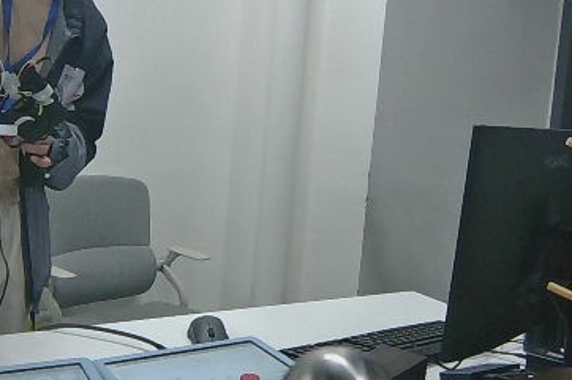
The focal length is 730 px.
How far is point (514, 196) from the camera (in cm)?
103.5
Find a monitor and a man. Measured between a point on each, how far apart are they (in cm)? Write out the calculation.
Monitor: pixel (530, 234), depth ≈ 109.5 cm
Man: pixel (56, 49), depth ≈ 150.3 cm
Gap in the image plane ≈ 90.1 cm
Depth gap = 150.3 - 109.5 = 40.8 cm
Total distance = √(gap in the image plane² + depth gap²) = √(90.1² + 40.8²) = 98.9 cm
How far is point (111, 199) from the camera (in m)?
2.590
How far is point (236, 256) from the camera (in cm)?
296.8
